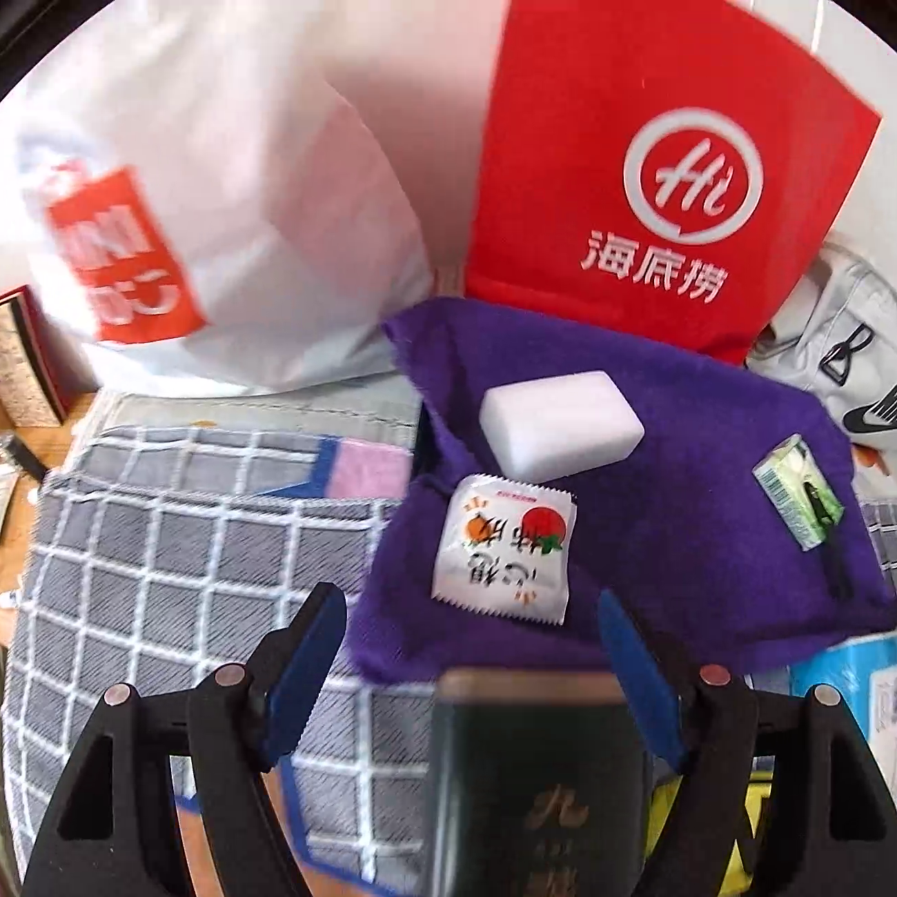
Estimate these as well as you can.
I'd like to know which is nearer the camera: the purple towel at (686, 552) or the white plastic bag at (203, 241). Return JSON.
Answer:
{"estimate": "white plastic bag"}
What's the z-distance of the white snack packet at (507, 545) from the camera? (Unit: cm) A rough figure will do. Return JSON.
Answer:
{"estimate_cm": 19}
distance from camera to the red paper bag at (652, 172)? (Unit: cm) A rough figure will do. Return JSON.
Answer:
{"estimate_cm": 16}
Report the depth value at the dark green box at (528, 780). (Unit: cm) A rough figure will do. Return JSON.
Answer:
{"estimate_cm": 11}
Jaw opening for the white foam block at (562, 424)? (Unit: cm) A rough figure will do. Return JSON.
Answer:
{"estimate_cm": 6}
